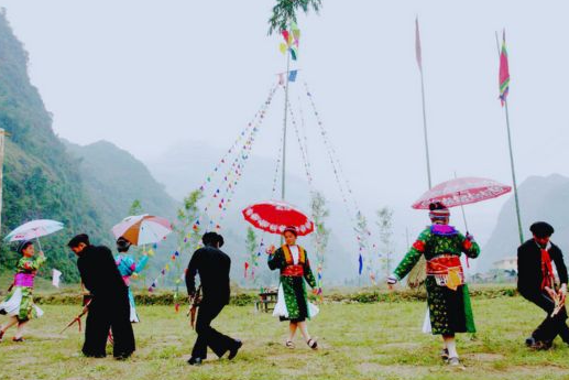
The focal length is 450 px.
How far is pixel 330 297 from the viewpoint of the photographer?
805 inches

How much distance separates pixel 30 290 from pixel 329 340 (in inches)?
231

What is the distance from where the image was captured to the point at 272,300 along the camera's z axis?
1677 centimetres

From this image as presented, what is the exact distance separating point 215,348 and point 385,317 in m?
7.16

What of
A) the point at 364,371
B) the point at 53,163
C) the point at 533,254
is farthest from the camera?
the point at 53,163

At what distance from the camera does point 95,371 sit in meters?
5.73

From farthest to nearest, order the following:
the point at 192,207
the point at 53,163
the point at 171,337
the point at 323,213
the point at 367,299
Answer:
the point at 53,163
the point at 323,213
the point at 192,207
the point at 367,299
the point at 171,337

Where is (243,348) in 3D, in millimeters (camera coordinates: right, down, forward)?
(-665, 2592, 7434)

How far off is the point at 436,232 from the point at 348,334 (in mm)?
3782

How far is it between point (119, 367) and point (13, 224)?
5654 cm

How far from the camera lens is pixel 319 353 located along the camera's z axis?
6842mm

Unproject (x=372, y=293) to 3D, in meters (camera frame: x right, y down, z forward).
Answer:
(3.86, 4.53, 19.89)

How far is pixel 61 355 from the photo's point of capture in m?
6.92

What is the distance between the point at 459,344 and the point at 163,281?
71932 mm

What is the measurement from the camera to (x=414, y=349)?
6.84m

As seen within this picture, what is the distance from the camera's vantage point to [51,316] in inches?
595

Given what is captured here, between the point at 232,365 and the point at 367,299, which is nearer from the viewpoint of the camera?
the point at 232,365

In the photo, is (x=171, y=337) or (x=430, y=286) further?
(x=171, y=337)

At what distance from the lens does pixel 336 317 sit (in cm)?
1300

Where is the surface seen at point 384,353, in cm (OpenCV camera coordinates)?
(147, 239, 666)

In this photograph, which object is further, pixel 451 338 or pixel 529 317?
pixel 529 317

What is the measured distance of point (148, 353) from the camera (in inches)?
283

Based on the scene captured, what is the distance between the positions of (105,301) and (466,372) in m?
5.11
